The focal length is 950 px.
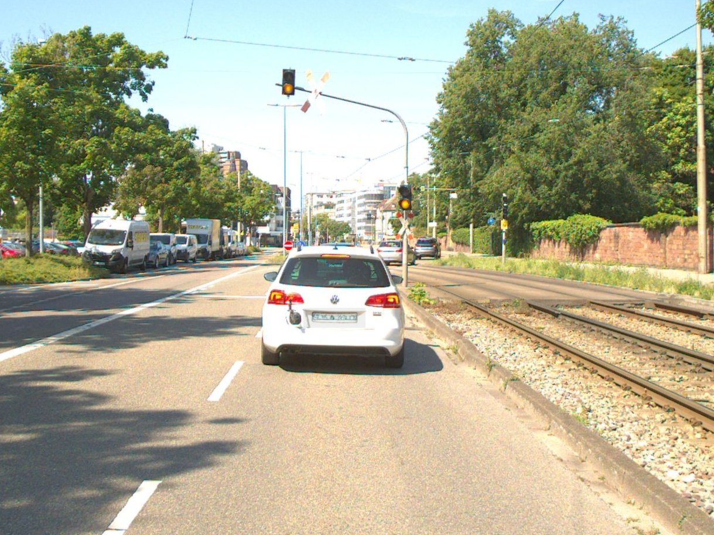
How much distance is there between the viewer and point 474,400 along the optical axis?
9.36 meters

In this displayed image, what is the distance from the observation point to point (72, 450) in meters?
6.74

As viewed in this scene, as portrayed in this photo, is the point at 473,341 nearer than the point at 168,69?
Yes

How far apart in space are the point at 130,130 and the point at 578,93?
35.4 meters

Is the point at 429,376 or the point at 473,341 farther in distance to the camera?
the point at 473,341

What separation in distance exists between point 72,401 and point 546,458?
4.36 m

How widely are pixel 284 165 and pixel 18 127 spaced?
28247 millimetres

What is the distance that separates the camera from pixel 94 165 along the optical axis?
48.1 m

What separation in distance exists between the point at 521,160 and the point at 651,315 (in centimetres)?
4983

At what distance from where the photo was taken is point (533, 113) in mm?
66266

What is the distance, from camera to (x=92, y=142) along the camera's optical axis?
45347 mm

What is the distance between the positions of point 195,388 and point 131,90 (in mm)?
43741

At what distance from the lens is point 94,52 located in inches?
1895

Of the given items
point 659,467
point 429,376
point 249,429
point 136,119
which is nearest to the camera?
point 659,467

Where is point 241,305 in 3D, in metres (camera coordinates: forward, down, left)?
(21.81, 0.83, 2.66)

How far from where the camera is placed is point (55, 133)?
38493mm

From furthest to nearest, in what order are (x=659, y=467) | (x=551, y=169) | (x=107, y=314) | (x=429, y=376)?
1. (x=551, y=169)
2. (x=107, y=314)
3. (x=429, y=376)
4. (x=659, y=467)

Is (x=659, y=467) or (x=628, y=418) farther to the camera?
(x=628, y=418)

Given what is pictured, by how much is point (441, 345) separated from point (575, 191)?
180ft

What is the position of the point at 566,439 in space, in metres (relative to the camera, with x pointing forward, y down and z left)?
(7.59, 1.31, -1.66)

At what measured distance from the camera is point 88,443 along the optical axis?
6.99m

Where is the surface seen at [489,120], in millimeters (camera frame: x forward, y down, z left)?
(71709, -10674, -10062)

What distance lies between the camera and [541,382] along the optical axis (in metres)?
10.4
